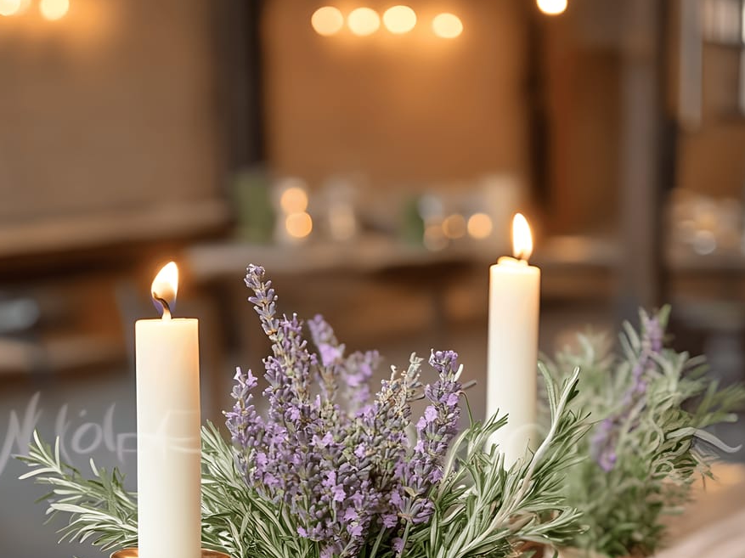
Need depth of the floral arrangement at (356, 511) from the camera. No need to be exact. 115 centimeters
